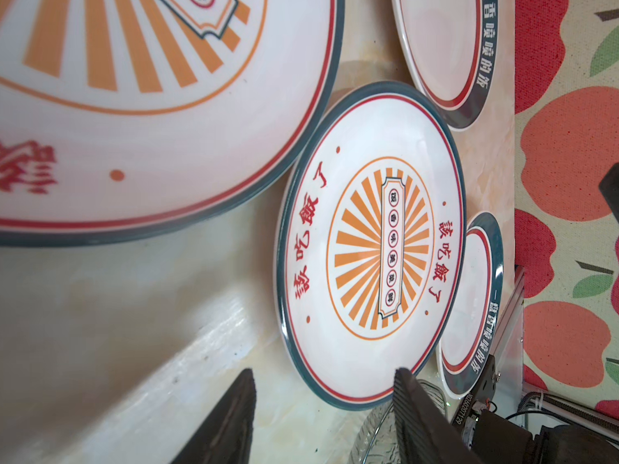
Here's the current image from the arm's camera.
lens-to-spot at (541,277) distance ... 49.0 cm.
the spot at (268,368) z distance from camera ... 13.9 cm.
depth reading for the spot at (280,387) ... 14.6 cm.
3D distance between the spot at (280,387) and the spot at (559,436) ... 31.5 cm.
the spot at (196,421) range from camera ... 11.8 cm.
estimated depth of the spot at (559,436) ... 26.7 cm.
more distant of the spot at (336,356) / the spot at (543,150) ... The spot at (543,150).
